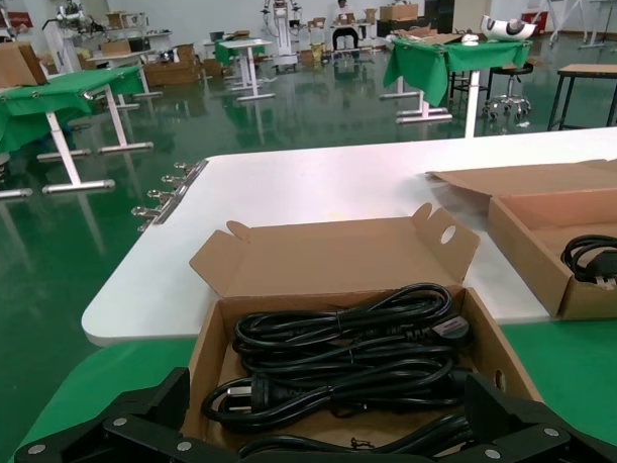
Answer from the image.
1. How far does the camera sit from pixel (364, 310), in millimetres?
about 364 mm
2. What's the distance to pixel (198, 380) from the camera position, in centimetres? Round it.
about 31 cm
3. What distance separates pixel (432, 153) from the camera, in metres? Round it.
about 0.84 m
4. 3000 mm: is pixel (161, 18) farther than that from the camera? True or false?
true
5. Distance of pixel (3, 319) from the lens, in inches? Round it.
about 72 in
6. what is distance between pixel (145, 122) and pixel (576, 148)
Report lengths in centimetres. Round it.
about 522 cm
